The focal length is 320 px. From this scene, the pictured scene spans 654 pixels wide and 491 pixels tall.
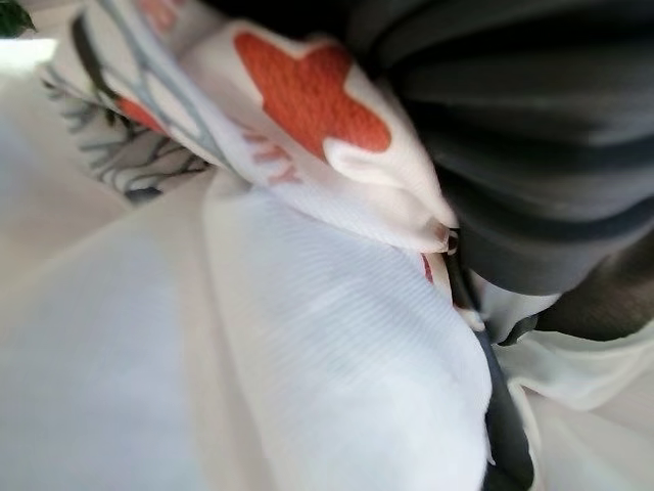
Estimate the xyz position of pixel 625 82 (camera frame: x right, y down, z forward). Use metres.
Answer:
(0.038, -0.024, 0.041)

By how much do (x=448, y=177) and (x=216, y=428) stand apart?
0.262 feet

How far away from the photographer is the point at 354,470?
70 millimetres

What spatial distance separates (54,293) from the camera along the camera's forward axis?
0.289ft

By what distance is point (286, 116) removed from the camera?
0.200 ft

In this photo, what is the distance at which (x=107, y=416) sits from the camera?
0.077 meters

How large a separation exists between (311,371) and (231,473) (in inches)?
1.24

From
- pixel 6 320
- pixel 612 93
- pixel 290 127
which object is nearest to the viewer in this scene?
pixel 612 93

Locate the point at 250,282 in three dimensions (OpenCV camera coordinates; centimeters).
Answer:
(-1.9, 0.5, 7.3)

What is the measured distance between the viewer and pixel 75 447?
7.5 centimetres

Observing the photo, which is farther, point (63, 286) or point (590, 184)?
point (63, 286)

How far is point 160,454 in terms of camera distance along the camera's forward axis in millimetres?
77

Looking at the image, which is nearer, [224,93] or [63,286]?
[224,93]

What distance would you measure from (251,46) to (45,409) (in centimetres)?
9.5

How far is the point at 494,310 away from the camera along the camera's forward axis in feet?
0.277

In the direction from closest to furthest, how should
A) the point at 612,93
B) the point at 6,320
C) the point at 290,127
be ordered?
the point at 612,93, the point at 290,127, the point at 6,320

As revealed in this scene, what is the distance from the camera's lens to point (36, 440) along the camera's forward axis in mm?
74

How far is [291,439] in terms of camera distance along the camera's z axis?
72mm

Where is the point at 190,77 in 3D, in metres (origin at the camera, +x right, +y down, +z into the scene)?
(-0.027, -0.035, 0.060)

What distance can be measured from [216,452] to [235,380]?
0.019m

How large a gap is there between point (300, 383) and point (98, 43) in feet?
0.264

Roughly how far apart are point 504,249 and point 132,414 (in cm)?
9.4
